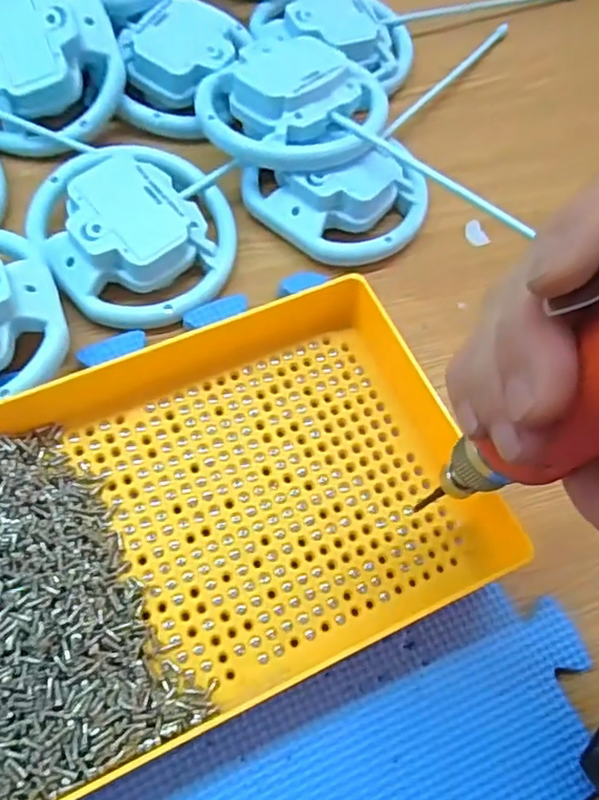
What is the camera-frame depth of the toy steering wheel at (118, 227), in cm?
32.1
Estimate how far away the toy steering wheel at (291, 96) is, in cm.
34.2
